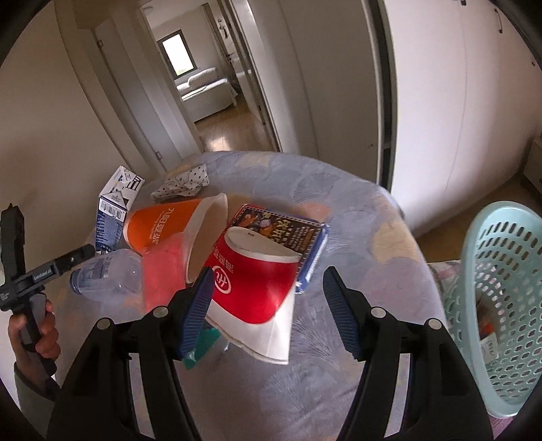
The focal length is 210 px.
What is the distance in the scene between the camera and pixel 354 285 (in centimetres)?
14.6

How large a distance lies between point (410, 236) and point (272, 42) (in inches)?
35.85

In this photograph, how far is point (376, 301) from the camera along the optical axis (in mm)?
132

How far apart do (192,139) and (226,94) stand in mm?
1648

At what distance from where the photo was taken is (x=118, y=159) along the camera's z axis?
82.5cm

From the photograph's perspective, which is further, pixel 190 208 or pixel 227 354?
pixel 190 208

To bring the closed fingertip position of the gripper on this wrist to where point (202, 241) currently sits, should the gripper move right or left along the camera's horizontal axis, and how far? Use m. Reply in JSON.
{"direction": "left", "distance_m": 0.059}

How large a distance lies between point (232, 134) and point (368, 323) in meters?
2.671

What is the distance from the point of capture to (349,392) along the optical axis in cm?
9.6

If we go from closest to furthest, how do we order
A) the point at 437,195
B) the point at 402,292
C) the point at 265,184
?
1. the point at 402,292
2. the point at 265,184
3. the point at 437,195

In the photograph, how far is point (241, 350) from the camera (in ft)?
0.446

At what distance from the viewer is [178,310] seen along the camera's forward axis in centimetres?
7.6

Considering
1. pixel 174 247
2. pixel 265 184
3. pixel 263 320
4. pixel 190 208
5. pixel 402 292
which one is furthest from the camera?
pixel 265 184

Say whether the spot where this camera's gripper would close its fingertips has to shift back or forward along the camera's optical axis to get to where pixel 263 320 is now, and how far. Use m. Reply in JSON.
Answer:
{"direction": "back", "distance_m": 0.021}

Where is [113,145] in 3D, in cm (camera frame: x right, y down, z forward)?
(-80.2, -38.3, 79.0)

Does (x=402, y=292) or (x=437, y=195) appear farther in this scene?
(x=437, y=195)

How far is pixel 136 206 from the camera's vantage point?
0.303m

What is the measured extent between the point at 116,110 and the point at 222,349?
2.479 m

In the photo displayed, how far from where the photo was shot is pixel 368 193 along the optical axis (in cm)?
19.7

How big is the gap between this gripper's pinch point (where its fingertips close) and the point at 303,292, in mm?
40

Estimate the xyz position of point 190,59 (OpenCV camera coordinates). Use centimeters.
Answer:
(-187.4, -372.4, 353.0)

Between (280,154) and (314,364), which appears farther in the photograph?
(280,154)

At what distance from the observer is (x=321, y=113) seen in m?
0.796

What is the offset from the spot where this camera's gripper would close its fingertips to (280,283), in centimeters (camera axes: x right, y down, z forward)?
(0.4, -0.2, -1.8)

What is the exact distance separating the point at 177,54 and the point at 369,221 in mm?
5431

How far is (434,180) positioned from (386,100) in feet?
1.230

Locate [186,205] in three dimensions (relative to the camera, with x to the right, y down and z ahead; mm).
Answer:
(-83, -14, 193)
